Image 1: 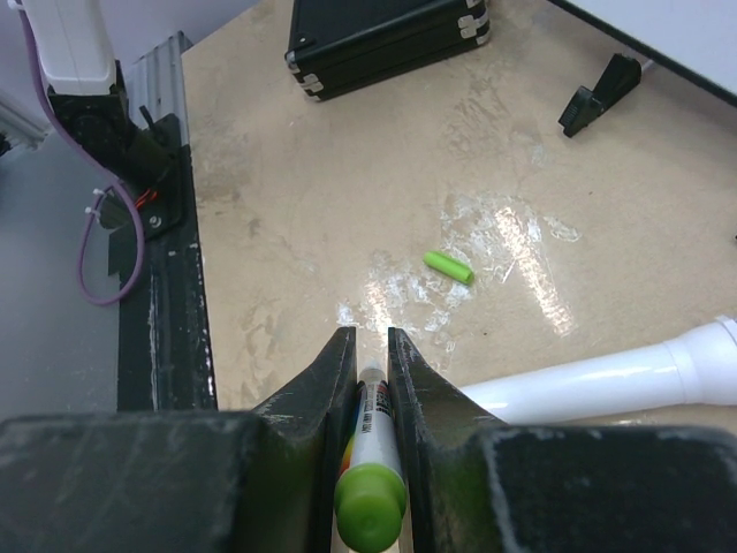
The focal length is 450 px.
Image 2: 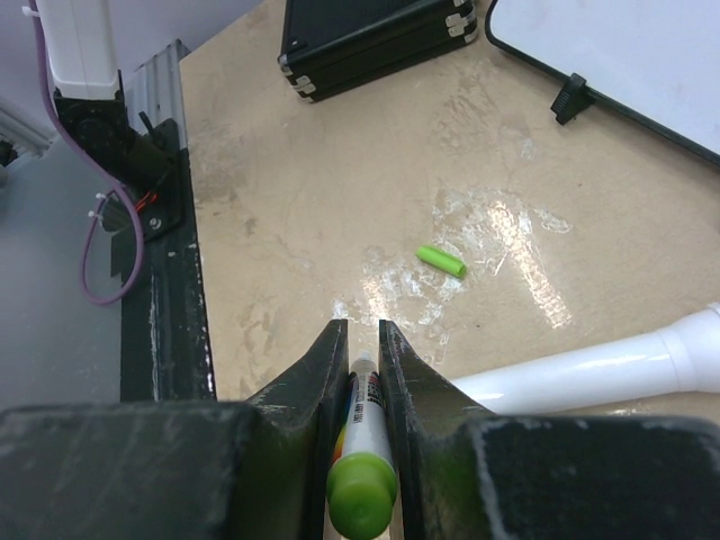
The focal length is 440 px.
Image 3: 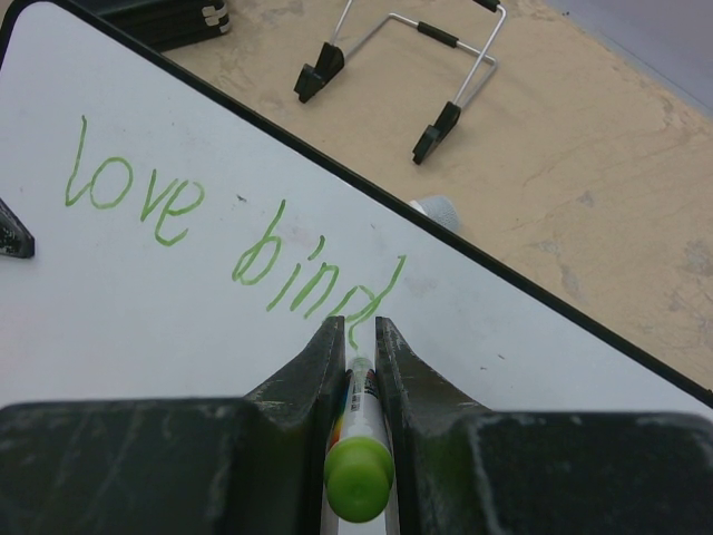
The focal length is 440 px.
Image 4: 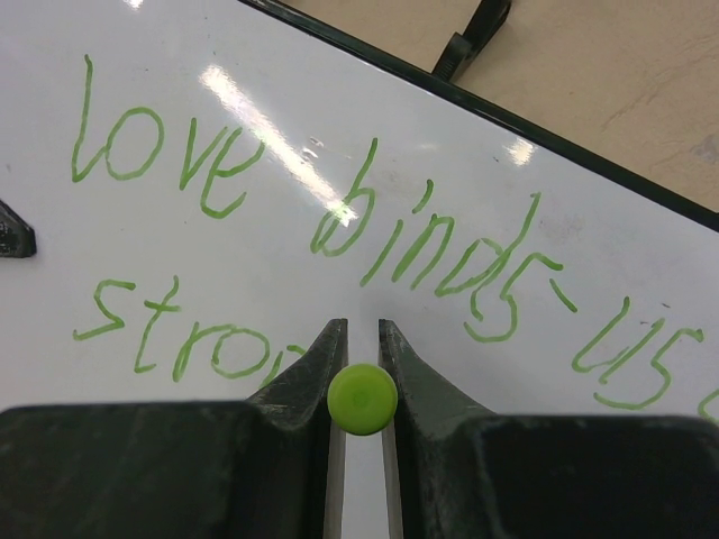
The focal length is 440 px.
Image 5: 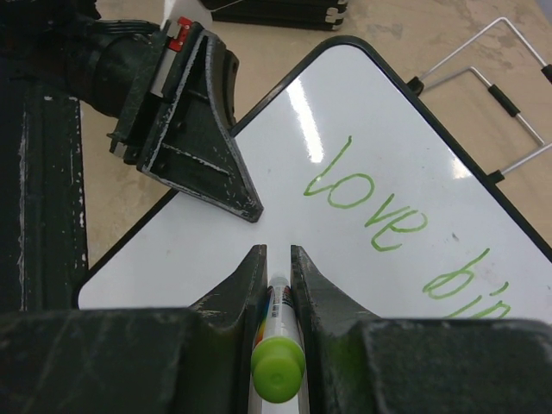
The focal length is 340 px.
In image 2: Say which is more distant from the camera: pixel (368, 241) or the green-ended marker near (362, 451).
pixel (368, 241)

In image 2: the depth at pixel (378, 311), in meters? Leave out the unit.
0.370

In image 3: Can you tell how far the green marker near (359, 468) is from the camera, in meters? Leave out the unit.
0.074

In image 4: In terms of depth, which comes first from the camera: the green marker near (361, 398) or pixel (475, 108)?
green marker near (361, 398)

